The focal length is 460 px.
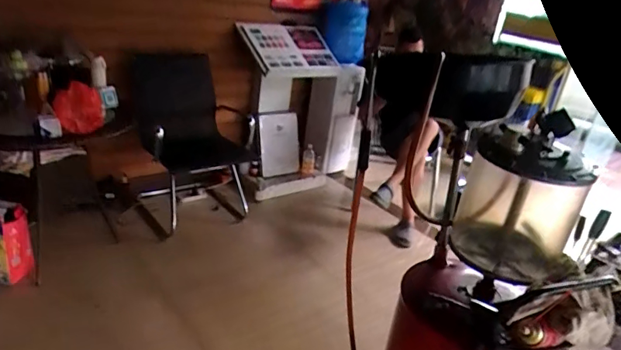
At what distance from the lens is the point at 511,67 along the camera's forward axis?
1.151 meters

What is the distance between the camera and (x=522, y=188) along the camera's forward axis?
1.043m

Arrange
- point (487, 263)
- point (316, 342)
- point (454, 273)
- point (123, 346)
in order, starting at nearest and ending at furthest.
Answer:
point (487, 263), point (454, 273), point (123, 346), point (316, 342)

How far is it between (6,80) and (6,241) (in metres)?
0.625

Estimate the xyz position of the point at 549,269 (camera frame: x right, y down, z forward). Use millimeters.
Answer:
(564, 222, 1080)

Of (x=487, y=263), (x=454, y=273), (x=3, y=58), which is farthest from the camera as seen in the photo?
(x=3, y=58)

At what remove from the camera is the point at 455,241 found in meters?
1.163

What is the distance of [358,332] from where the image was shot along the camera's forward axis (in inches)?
77.82

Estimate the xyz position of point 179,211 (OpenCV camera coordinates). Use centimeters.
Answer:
(-80.1, 22.4, 280.9)

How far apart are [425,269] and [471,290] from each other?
5.27 inches

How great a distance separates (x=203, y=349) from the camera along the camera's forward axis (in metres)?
1.801

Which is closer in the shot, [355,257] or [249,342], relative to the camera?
[249,342]

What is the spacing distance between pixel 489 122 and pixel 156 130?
58.99 inches

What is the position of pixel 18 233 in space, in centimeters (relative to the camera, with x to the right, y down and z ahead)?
(-110.5, 22.2, 173.5)

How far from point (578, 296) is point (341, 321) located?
4.416ft

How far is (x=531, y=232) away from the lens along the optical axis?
1.082m

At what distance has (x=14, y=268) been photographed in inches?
71.08

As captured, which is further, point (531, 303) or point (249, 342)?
point (249, 342)

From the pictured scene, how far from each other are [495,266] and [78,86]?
135.0cm

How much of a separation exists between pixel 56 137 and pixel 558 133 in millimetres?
1499

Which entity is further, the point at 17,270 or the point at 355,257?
the point at 355,257

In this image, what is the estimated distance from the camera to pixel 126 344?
1.769m

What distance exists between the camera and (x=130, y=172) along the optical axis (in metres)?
2.576
